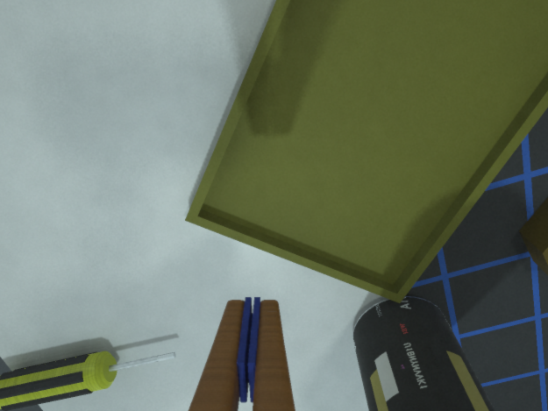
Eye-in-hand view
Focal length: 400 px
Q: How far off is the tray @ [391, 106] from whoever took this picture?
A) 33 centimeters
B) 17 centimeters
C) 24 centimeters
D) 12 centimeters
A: B
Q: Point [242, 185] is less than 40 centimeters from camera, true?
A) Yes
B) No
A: A
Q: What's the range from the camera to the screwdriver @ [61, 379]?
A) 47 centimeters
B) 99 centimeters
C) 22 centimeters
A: C
